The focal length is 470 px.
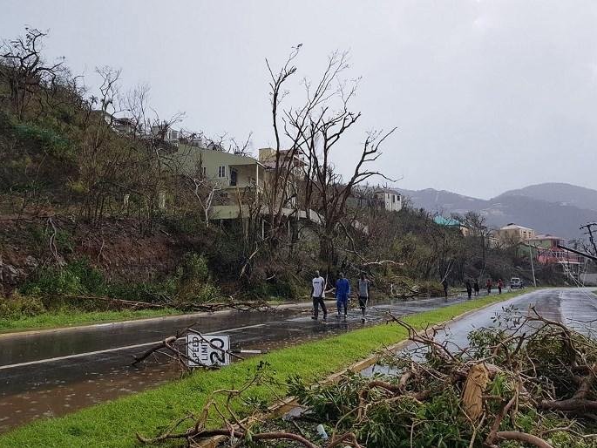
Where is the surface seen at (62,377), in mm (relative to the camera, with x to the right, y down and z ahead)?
(-4080, 2659, 8222)

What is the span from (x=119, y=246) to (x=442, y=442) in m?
21.3

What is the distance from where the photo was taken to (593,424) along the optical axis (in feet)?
19.2

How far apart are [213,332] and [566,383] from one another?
32.6 feet

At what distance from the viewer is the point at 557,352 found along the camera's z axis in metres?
6.70

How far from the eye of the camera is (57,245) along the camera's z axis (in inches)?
779

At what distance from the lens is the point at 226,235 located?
28.3 metres

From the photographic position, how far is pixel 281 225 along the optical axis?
30.8 metres

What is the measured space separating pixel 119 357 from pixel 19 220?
41.2 ft

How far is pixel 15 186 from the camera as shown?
2460 centimetres

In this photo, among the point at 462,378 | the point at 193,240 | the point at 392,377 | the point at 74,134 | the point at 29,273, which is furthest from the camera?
the point at 74,134

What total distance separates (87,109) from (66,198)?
48.1ft

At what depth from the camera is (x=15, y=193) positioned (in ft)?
78.3

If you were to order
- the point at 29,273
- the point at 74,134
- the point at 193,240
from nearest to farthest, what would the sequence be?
the point at 29,273 < the point at 193,240 < the point at 74,134

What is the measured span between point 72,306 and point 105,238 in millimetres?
5660

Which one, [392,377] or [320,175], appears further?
[320,175]

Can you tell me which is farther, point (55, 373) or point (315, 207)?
point (315, 207)

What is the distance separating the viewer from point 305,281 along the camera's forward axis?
31.4 metres

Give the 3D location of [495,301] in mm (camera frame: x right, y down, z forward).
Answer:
(14235, 5573, 33928)

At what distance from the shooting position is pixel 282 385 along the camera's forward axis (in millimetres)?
6293

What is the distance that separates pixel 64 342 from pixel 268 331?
563cm

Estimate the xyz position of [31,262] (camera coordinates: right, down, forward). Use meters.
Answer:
(-10.34, 1.51, 18.48)

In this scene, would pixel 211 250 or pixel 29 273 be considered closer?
pixel 29 273
